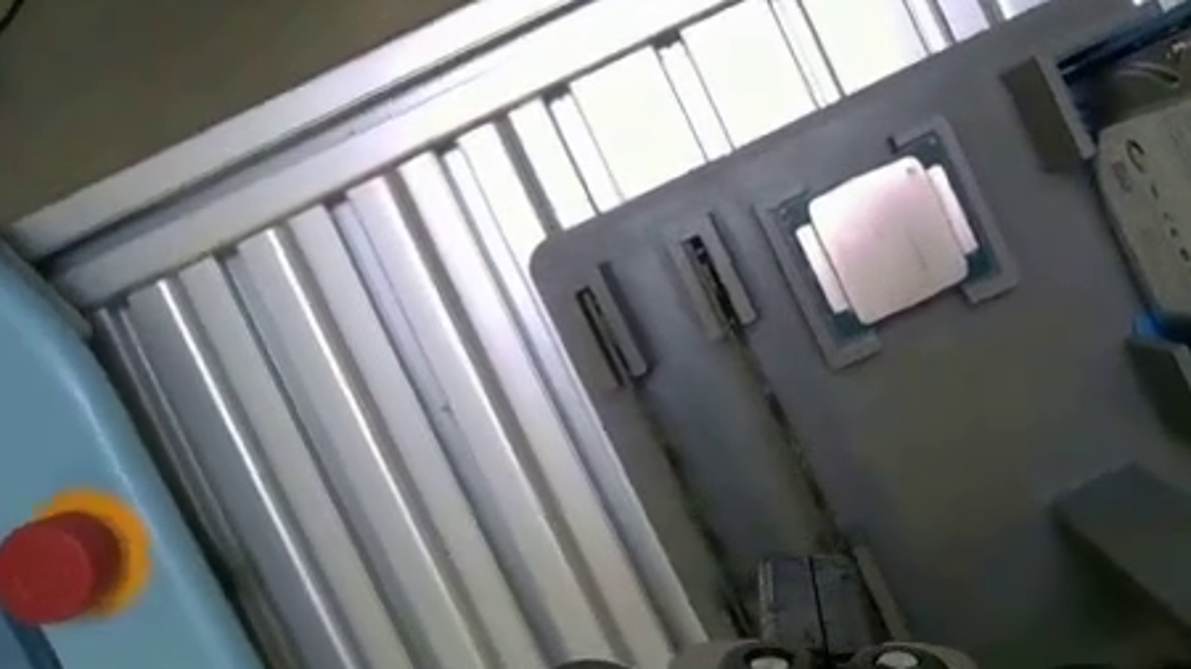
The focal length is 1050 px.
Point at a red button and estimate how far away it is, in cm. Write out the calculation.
Position in the image: (56, 567)
Endpoints: (56, 514), (56, 622)
Span in pixels = 622 − 514 = 108 px
True span ≈ 3.0 cm
Distance = focal length × true span ÷ span in pixels = 1050 × 3.0 ÷ 108 = 29.2 cm
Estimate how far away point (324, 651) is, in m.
0.345
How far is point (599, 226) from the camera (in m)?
0.333
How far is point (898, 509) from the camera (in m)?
0.332
